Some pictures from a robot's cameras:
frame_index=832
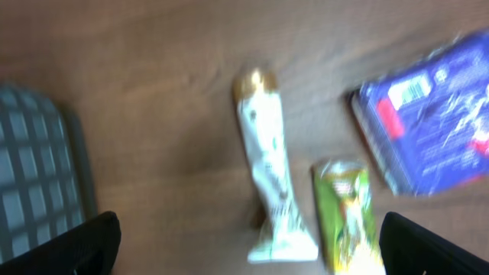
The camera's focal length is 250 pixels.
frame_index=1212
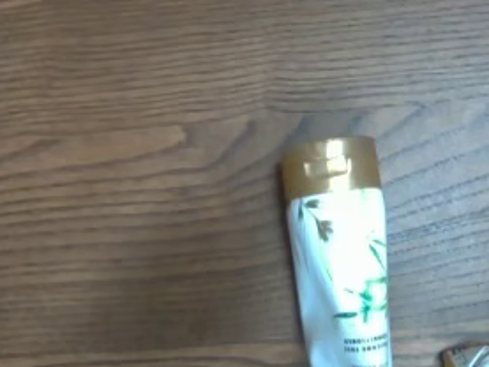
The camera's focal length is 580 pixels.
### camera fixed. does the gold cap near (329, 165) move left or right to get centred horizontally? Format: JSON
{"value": "left"}

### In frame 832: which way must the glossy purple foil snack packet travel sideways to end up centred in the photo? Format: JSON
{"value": "left"}

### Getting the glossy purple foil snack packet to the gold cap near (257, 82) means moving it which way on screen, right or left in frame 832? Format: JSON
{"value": "left"}

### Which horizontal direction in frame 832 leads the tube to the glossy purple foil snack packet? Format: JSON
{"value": "right"}

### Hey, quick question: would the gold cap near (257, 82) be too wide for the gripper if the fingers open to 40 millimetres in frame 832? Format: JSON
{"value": false}

